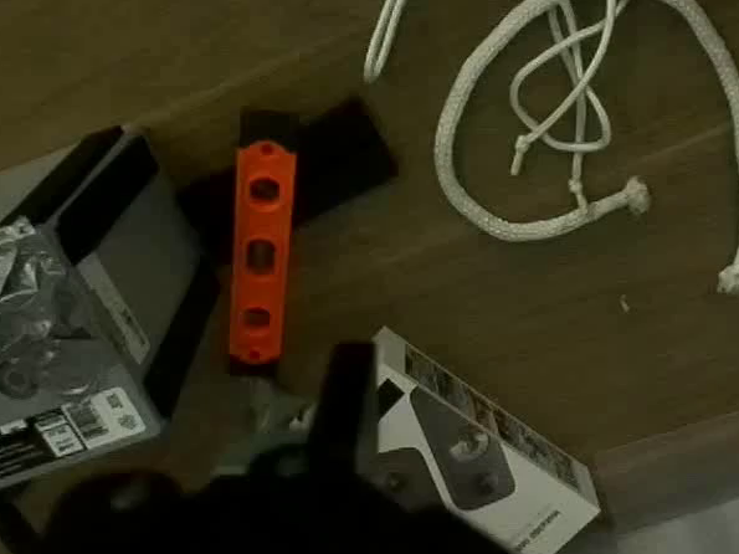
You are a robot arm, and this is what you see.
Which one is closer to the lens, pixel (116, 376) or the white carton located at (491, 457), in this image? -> Pixel (116, 376)
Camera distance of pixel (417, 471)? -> 73.9cm
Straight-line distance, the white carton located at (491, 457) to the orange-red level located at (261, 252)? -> 24.5cm
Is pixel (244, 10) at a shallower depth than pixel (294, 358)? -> Yes
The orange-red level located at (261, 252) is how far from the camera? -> 70.1cm
